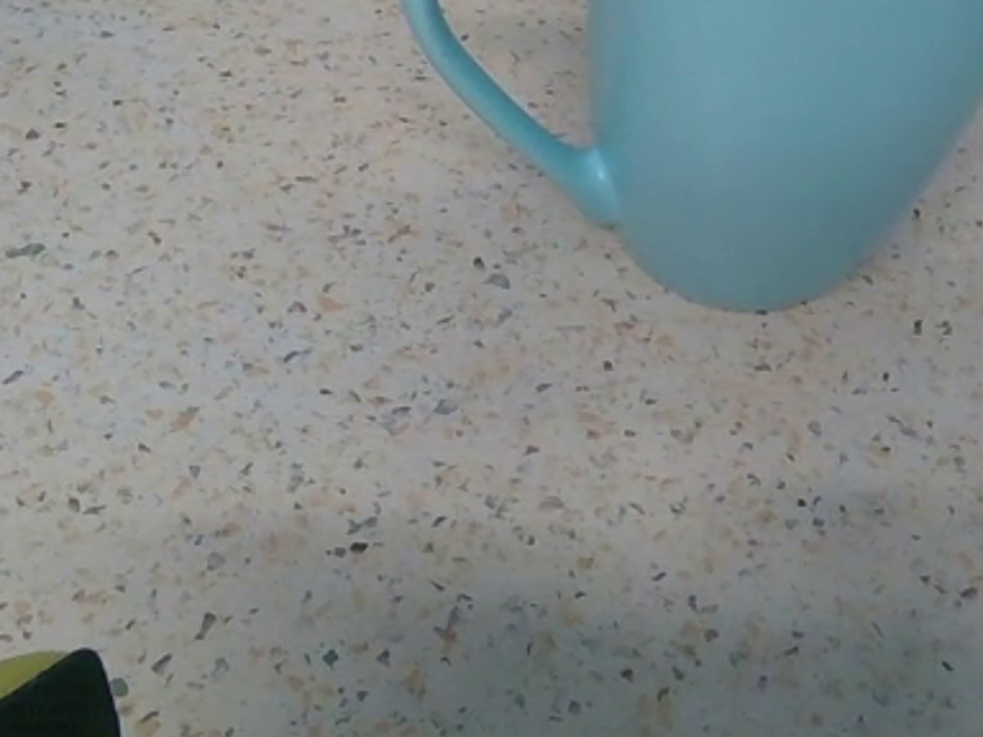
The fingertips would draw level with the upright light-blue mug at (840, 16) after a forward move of 90 millimeters.
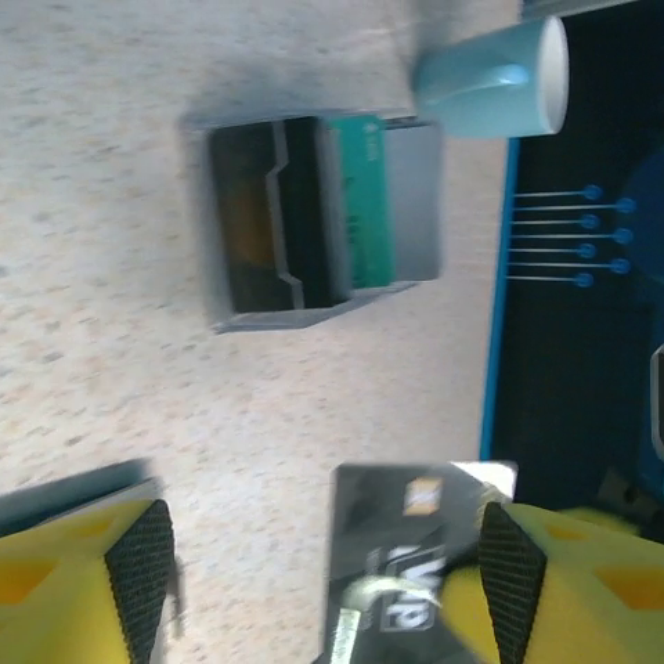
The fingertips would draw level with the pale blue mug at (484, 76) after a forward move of 366 millimeters.
